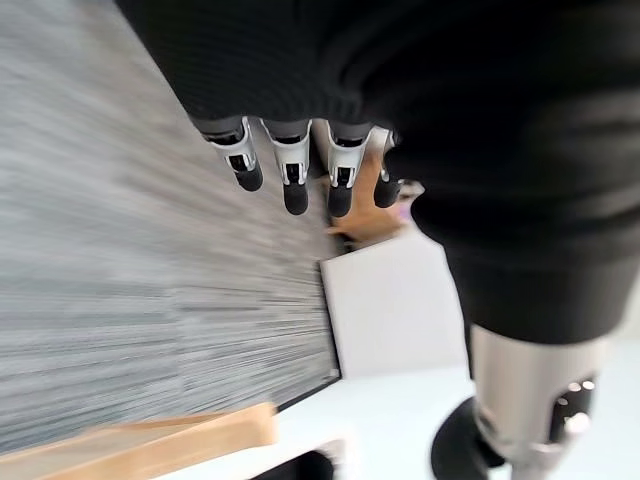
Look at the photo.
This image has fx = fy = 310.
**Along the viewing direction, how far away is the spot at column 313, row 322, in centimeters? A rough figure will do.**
The depth is 148 centimeters.

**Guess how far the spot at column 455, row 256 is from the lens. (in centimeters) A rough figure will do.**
Maybe 7 centimeters.

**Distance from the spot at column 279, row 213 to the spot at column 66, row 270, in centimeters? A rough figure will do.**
Around 89 centimeters, point to point.

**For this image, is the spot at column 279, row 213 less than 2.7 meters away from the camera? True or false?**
True.

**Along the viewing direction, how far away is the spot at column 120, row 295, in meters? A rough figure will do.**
The camera is 0.66 meters from the spot at column 120, row 295.

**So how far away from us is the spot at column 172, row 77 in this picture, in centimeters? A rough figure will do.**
Around 7 centimeters.

